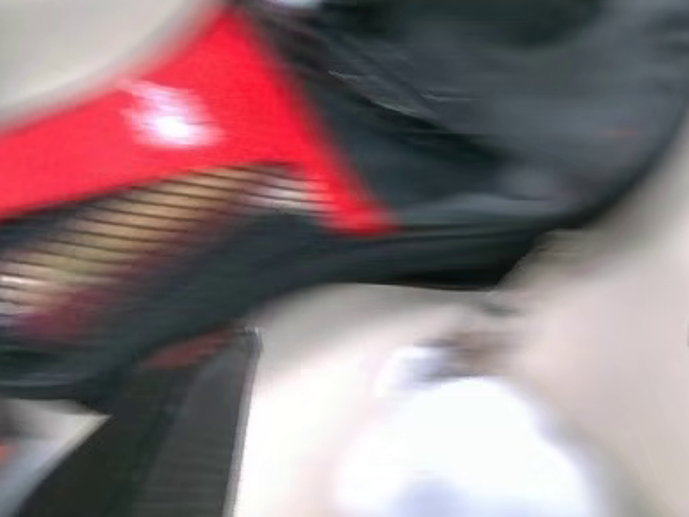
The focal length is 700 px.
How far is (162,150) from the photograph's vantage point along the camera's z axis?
0.744ft

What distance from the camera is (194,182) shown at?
22.1cm

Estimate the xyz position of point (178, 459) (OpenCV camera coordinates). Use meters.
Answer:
(-0.017, 0.021, 0.072)

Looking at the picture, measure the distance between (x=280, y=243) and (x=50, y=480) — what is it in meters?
0.144

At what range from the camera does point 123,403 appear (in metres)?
0.076

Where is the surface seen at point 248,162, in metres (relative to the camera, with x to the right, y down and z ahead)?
(-0.029, -0.030, 0.220)

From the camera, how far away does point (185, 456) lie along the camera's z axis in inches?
2.90

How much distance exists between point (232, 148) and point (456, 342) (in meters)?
0.093

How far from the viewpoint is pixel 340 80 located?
22.5 centimetres

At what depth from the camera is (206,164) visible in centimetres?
22.2

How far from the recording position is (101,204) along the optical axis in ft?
0.733

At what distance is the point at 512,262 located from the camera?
21.2 centimetres

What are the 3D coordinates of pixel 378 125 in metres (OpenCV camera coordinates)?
(0.011, -0.041, 0.219)

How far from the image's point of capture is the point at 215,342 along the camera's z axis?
0.303ft
